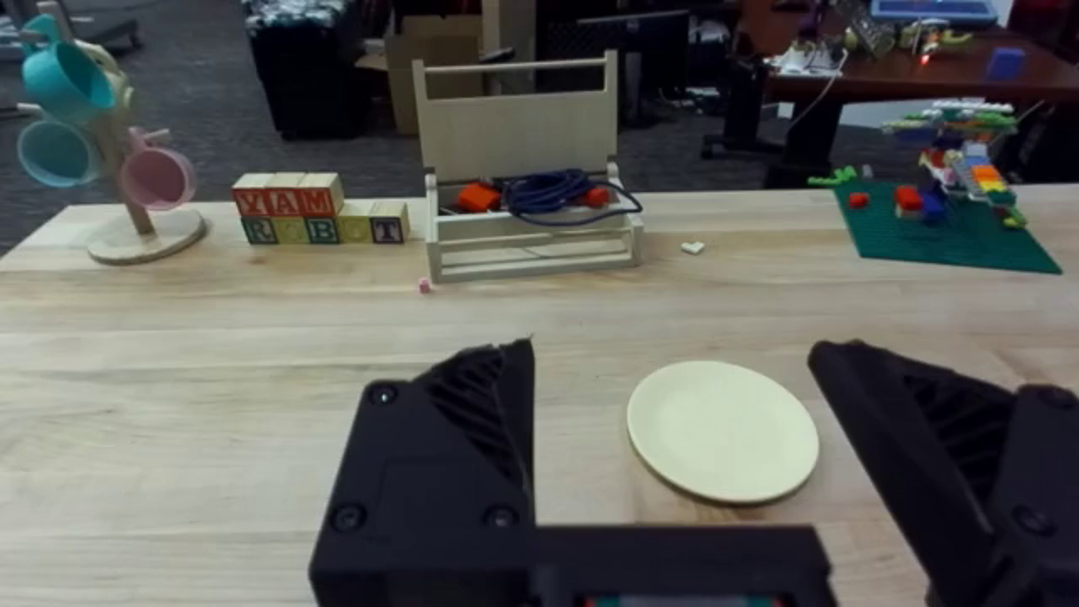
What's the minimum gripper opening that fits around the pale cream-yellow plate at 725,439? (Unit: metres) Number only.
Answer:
0.114
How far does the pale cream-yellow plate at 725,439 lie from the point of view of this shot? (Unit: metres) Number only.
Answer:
0.380
